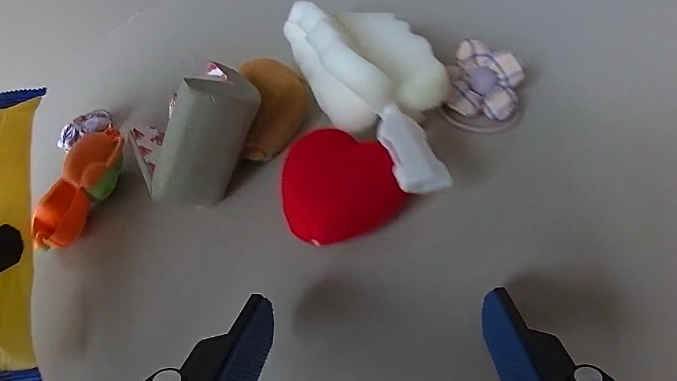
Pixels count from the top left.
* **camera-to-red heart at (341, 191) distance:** 13.3 centimeters
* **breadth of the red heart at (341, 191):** 4.0 centimeters
